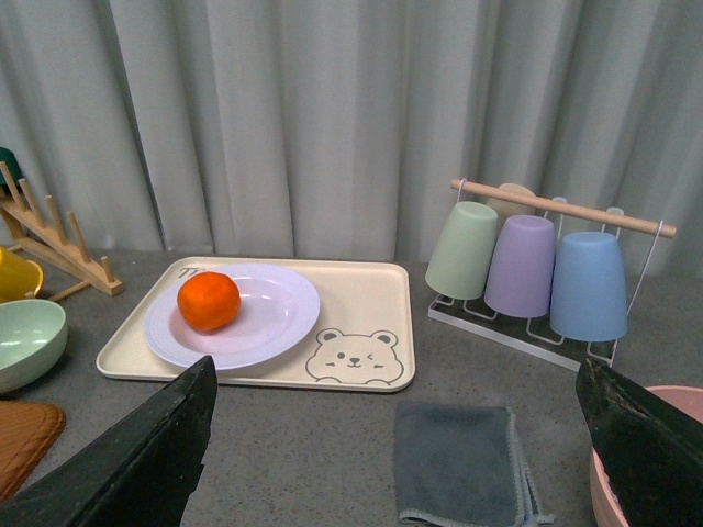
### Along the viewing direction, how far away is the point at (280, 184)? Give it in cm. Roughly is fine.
Around 70 cm.

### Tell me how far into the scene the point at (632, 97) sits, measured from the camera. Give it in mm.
Around 610 mm.

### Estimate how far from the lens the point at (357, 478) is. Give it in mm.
Around 399 mm.

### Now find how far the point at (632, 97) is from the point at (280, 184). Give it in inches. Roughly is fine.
Around 21 in.

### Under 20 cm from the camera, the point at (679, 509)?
Yep.

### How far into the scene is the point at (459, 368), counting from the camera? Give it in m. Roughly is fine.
Around 0.53 m.

